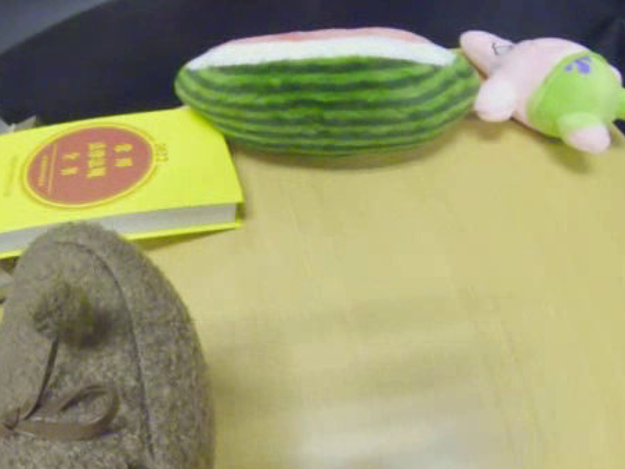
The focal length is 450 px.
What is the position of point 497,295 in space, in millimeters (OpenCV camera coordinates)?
(152, 47, 335)

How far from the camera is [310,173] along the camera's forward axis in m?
0.456

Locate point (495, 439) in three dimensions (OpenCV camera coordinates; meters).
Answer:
(0.138, 0.147, 0.259)

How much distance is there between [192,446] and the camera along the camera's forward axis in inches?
4.56

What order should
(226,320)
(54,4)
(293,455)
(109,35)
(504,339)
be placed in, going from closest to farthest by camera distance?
1. (293,455)
2. (504,339)
3. (226,320)
4. (54,4)
5. (109,35)

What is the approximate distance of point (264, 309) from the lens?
364 mm

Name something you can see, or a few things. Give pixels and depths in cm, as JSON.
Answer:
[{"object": "grey-brown felt shoe", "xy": [101, 394], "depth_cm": 11.3}]

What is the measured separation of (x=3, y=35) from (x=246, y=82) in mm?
385

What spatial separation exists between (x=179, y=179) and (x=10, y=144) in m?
0.217

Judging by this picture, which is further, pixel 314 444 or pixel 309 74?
pixel 309 74

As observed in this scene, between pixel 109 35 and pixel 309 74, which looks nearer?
pixel 309 74

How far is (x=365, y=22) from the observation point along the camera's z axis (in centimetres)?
58.9

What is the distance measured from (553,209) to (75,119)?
0.636 metres

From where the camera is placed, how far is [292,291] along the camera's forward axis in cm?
37.1

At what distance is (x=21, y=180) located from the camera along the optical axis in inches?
14.73

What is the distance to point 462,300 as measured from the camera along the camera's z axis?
335mm

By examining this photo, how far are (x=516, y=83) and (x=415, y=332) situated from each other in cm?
29.5

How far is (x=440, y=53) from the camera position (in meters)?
0.350
